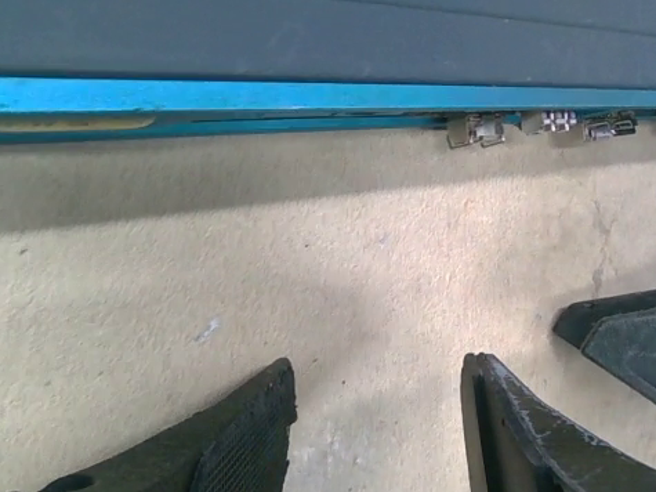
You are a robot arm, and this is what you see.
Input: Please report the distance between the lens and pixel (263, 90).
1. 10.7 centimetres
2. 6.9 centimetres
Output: 1
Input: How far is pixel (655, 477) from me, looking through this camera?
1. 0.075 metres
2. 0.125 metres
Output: 1
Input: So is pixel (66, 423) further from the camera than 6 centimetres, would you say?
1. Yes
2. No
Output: 1
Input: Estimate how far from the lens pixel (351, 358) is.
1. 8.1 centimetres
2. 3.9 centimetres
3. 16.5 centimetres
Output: 3
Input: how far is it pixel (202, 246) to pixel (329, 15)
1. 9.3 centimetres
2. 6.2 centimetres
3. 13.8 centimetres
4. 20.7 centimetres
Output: 2
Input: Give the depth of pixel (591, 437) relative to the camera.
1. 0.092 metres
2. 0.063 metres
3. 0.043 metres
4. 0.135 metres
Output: 1
